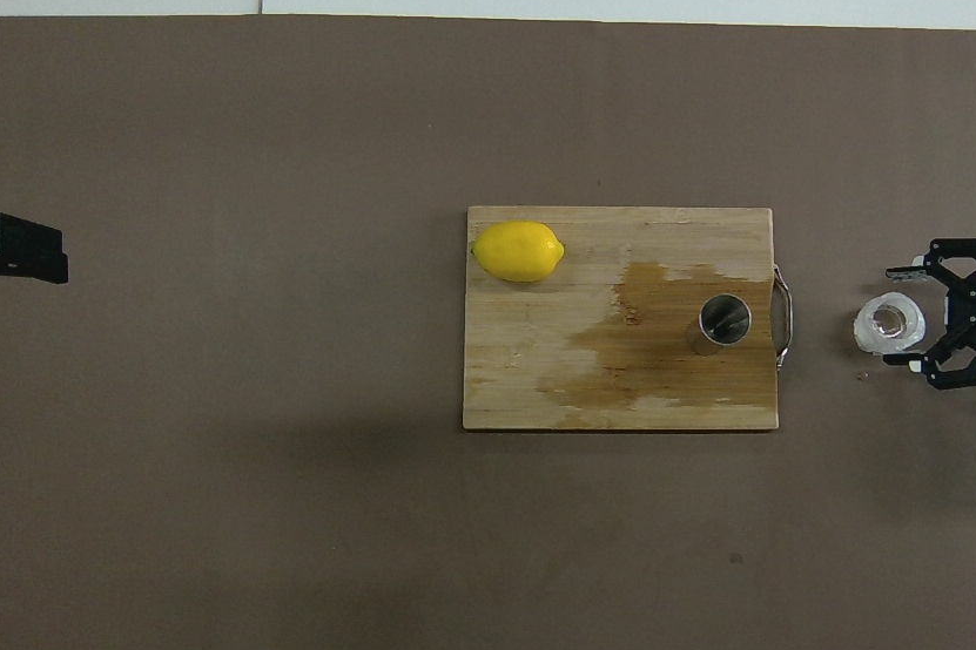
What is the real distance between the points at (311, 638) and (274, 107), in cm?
58.1
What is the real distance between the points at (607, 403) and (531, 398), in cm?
8.1
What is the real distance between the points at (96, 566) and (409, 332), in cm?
39.6
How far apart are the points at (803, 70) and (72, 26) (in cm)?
84.6
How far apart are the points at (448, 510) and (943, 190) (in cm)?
65.0
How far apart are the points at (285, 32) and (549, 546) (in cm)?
65.3
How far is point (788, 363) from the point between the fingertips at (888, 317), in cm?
11.4
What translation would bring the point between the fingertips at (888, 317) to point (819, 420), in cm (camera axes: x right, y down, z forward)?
-6.9, 11.1, 1.6
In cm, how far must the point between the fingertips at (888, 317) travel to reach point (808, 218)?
14.0
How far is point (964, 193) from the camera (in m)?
0.901
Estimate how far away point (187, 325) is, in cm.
87.1
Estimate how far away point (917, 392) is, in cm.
88.0
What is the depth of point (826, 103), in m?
0.925
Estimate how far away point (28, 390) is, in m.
0.857
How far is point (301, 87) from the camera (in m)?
0.920
